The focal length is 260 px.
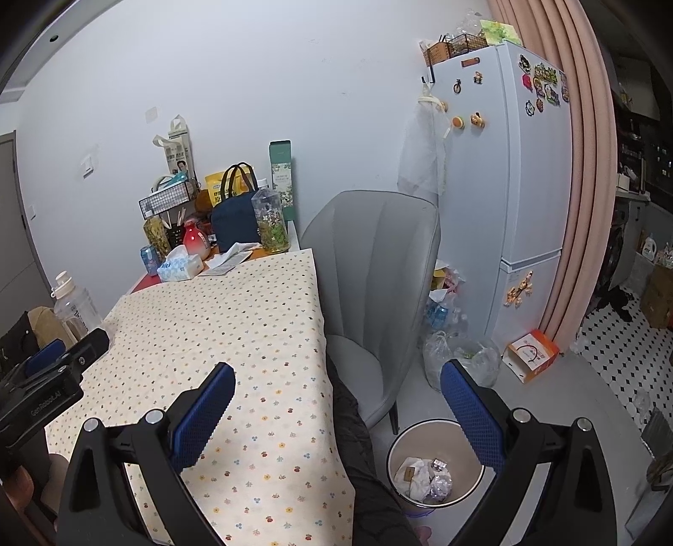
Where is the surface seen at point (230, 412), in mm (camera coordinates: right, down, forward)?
(-151, 196, 309)

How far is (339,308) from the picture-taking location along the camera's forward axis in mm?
839

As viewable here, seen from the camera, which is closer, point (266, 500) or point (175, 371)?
point (266, 500)

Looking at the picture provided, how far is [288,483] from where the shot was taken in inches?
8.51

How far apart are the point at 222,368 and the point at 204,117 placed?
121.9cm

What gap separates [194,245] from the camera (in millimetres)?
799

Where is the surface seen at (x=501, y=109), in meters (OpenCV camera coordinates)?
(0.573, -0.586, 0.638)

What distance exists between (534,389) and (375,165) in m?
1.35

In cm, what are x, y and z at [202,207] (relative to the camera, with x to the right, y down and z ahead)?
(-58.8, -29.6, 101.1)

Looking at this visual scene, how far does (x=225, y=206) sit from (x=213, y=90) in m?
0.62

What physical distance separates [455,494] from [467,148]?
123.4 cm

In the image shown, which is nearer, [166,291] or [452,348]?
[166,291]

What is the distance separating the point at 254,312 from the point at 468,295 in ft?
3.41

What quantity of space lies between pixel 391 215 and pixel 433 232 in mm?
156

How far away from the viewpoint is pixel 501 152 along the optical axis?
727 mm

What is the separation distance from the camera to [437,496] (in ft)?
1.64

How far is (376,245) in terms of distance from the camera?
2.286 ft

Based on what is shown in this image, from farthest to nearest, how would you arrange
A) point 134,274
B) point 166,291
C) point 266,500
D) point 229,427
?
point 134,274 > point 166,291 > point 229,427 > point 266,500

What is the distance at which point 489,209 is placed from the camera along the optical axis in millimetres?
887

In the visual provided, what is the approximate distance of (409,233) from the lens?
57.8 centimetres

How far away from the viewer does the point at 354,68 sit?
3.016 ft

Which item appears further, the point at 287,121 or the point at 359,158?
the point at 359,158

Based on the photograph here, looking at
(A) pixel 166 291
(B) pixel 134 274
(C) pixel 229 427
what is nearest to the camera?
(C) pixel 229 427
